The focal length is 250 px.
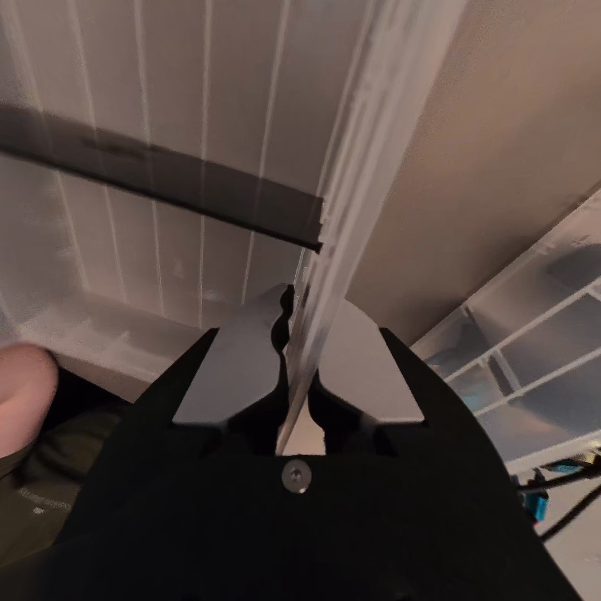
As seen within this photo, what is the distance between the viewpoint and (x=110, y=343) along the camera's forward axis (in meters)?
0.211

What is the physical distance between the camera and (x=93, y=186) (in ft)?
0.559

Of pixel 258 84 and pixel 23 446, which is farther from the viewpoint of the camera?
pixel 23 446

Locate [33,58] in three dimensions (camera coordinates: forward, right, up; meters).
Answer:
(0.140, -0.148, 0.134)

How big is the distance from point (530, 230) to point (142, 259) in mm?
251

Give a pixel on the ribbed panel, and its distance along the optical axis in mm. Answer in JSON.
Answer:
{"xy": [162, 97], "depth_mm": 138}

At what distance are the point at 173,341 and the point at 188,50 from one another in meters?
0.195

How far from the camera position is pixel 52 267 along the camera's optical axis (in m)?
0.196

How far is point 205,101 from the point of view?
13.5 cm

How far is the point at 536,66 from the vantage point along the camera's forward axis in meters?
0.102

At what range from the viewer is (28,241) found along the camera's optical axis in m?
0.179

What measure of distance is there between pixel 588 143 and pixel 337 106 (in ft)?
0.366

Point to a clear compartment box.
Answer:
(520, 341)

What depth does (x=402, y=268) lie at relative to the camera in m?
0.158

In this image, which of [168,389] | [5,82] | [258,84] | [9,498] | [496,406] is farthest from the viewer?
[9,498]

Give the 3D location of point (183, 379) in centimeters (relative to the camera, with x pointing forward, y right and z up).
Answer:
(7.5, -3.5, -2.4)

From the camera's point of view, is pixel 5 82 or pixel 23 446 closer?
pixel 5 82

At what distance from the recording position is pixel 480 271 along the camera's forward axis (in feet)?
0.488

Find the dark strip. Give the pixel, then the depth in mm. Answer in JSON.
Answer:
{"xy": [195, 182], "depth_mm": 122}

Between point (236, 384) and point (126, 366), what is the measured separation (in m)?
0.193
